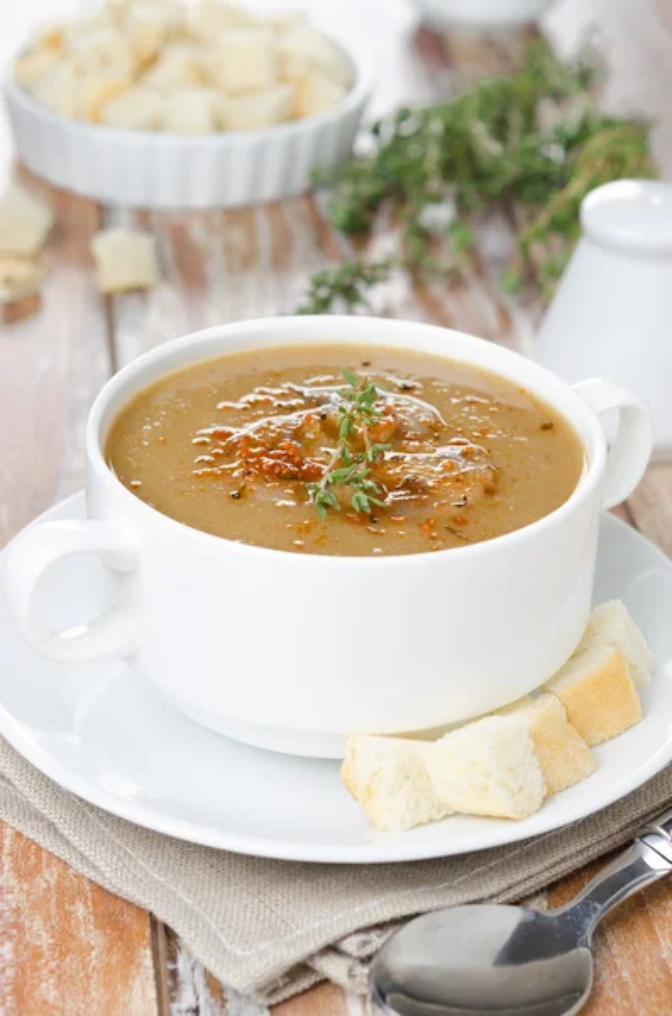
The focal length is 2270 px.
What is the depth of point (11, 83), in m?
0.796
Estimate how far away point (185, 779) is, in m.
0.472
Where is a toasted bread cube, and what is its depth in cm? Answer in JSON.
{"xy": [488, 769], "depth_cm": 45.1}
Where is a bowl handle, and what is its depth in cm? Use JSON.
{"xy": [625, 439], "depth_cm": 53.5}
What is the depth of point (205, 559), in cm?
45.5
